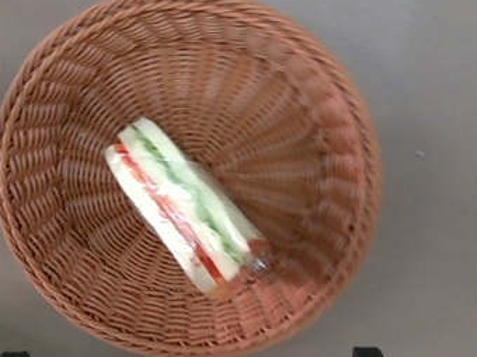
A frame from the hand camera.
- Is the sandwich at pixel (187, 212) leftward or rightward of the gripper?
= left
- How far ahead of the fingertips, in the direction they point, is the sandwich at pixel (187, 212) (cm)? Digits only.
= 21.2
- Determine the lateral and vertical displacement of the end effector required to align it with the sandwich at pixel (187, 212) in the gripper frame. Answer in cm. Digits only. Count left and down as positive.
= (1.5, 2.0)
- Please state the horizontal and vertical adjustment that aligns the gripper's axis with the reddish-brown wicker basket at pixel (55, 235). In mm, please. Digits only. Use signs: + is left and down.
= (131, 61)
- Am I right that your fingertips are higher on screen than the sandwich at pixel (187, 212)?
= no
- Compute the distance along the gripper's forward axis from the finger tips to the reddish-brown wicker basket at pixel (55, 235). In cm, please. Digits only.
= 28.6
